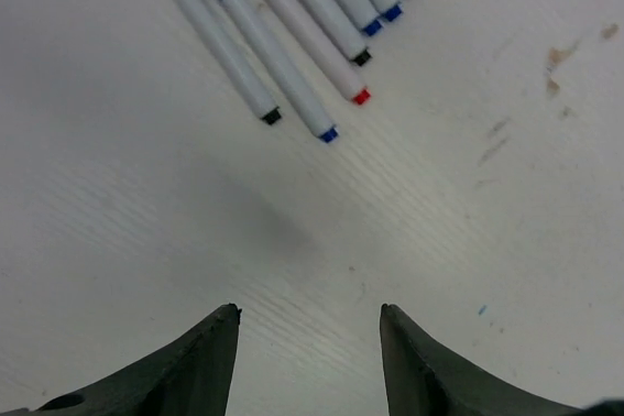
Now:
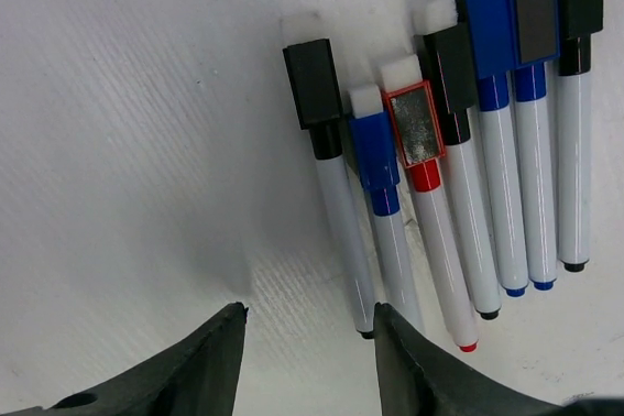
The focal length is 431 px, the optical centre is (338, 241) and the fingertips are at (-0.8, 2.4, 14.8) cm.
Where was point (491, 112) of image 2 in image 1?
out of view
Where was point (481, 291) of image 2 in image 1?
[341, 36]
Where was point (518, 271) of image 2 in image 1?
[362, 4]
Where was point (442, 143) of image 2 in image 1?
out of view
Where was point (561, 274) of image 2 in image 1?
out of view
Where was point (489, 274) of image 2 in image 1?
[340, 18]
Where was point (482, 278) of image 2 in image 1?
[336, 24]
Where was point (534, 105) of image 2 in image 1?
out of view
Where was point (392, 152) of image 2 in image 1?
out of view
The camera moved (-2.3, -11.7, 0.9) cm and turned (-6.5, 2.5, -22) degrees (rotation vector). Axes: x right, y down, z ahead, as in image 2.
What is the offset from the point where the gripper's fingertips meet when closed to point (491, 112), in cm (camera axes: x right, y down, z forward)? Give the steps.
In image 1: out of view, so can't triangulate
Depth: about 13.0 cm
Right of the camera = (x - centre x) * depth / focal length = (491 - 338) * 13.0 / 431 = 4.6 cm
Down from the camera = (y - centre y) * depth / focal length = (112 - 241) * 13.0 / 431 = -3.9 cm
From the fingertips = (right, down, depth) - fingertips = (4.6, -3.9, 13.0) - (-0.8, 2.4, 14.8) = (5.4, -6.3, -1.8) cm
Between the fingers? no
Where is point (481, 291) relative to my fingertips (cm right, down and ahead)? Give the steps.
In image 1: (341, 36)
Lens distortion: small
Corrected for the turn = (341, 36) rotated by (6.5, -2.5, 22) degrees = (413, -12)
Parallax in y = -12 - 291 = -303 px
Pixels from centre = -12 - 241 = -253 px
Depth = (focal length * move down - pixels from centre * move ahead) / parallax = (431 * (-11.7) - (-253) * 0.9) / (-303) = (-5042.7 - (-227.7)) / (-303) = -4815 / (-303) = 15.9 cm
Right of the camera = (x - centre x) * depth / focal length = (481 - 338) * 15.9 / 431 = 5.3 cm
Down from the camera = (y - centre y) * depth / focal length = (291 - 241) * 15.9 / 431 = 1.8 cm
From the fingertips = (right, down, depth) - fingertips = (5.3, 1.8, 15.9) - (-0.8, 2.4, 14.8) = (6.1, -0.6, 1.1) cm
Between the fingers? no
